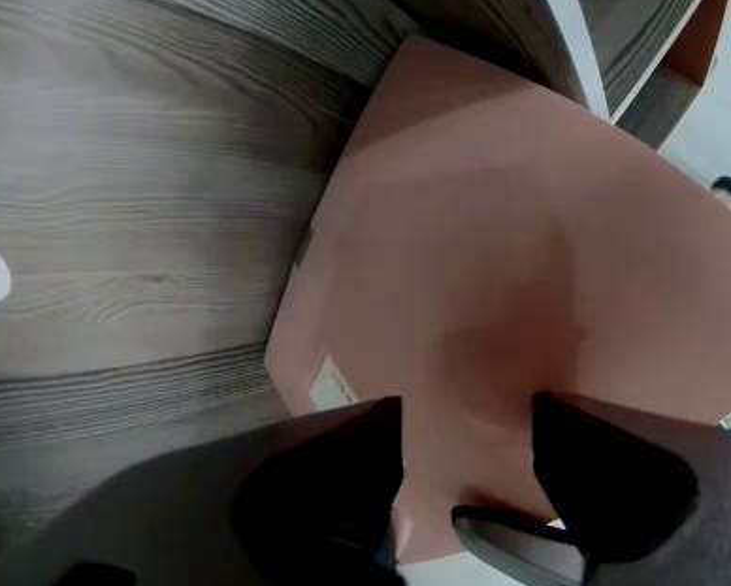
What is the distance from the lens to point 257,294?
276 mm

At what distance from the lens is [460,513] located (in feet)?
0.392

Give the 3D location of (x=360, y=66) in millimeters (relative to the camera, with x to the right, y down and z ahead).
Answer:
(-12, -136, 147)

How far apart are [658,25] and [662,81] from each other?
0.282m

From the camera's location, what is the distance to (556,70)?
7.1 cm

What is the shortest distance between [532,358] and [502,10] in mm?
122

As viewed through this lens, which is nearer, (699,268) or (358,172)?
(699,268)

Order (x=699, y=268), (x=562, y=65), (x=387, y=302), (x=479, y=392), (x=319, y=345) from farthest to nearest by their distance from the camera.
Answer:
(x=319, y=345), (x=387, y=302), (x=479, y=392), (x=562, y=65), (x=699, y=268)

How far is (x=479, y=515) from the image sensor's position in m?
0.113

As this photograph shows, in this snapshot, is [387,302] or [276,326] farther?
[276,326]

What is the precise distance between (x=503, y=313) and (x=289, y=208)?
0.181 meters

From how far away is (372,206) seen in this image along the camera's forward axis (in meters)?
0.151

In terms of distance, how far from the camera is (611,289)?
6.5 centimetres

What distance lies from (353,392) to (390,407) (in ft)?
0.277

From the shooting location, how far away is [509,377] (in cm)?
9.6

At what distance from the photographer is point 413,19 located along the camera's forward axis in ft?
0.395

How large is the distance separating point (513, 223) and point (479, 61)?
0.249 feet

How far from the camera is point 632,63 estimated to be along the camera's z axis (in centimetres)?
7.9

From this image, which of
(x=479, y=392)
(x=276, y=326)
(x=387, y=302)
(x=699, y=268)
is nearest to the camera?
(x=699, y=268)

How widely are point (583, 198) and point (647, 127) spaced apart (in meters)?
0.370

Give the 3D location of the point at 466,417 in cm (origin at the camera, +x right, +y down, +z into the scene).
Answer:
(4.0, 5.5, 11.4)

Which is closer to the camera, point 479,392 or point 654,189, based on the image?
point 654,189

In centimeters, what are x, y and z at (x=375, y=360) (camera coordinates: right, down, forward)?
(0.5, 3.7, 15.7)
